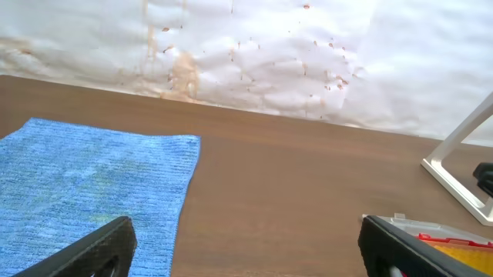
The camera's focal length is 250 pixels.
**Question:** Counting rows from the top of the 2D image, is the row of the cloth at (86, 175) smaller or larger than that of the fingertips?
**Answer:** Smaller.

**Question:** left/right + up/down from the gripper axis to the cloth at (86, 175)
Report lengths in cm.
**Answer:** 22.6 centimetres to the left, then 12.4 centimetres down.

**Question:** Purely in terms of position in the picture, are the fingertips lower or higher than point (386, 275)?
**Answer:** Higher.

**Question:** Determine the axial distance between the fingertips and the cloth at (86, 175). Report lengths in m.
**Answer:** 0.199 metres.

